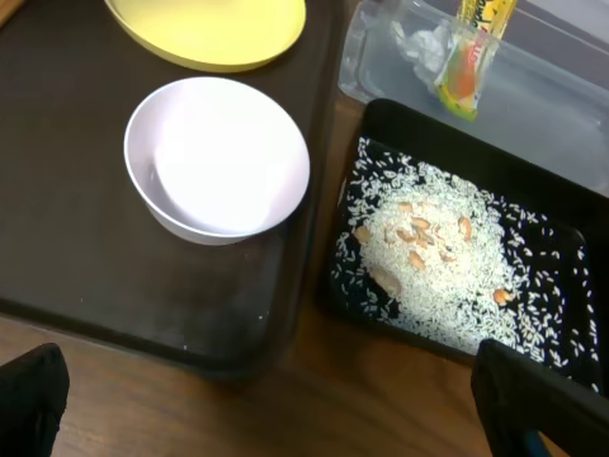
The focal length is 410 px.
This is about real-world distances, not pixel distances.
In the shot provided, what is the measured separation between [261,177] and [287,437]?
0.18 metres

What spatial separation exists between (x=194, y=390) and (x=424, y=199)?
9.50 inches

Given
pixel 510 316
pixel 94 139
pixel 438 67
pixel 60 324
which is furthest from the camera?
pixel 438 67

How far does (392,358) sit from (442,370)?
41 mm

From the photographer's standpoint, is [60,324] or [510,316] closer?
[60,324]

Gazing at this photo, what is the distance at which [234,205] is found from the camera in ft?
0.98

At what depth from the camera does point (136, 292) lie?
0.828ft

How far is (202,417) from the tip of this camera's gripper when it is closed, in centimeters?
17.3

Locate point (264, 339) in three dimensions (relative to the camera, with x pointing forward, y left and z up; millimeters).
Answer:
(270, 27, -73)

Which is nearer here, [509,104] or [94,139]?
[94,139]

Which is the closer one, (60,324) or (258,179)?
(60,324)

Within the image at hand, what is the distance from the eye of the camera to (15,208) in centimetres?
24.4

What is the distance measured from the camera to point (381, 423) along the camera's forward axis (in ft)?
0.92

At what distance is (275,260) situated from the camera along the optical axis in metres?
0.30

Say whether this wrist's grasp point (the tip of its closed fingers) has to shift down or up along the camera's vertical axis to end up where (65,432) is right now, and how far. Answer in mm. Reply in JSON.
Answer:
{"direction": "down", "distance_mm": 78}

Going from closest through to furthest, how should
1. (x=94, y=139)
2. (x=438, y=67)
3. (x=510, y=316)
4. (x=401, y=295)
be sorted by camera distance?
(x=94, y=139) < (x=401, y=295) < (x=510, y=316) < (x=438, y=67)

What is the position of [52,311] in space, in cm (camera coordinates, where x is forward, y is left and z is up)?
(23.0, 15.0, -5.0)

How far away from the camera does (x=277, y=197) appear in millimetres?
295

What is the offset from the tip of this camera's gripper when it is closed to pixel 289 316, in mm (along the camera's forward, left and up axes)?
(183, 0, -25)

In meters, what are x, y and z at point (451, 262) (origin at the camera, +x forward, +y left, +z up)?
(0.349, -0.118, -0.027)

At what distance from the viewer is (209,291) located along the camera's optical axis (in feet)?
0.89

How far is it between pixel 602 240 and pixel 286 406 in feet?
1.08

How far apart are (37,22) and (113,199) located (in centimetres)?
16.8

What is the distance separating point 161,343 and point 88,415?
0.181 feet

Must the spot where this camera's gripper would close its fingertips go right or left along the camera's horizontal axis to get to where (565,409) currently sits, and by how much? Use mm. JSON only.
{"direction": "right", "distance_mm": 51}

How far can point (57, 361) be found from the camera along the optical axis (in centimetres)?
9.0

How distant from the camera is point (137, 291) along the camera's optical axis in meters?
0.25
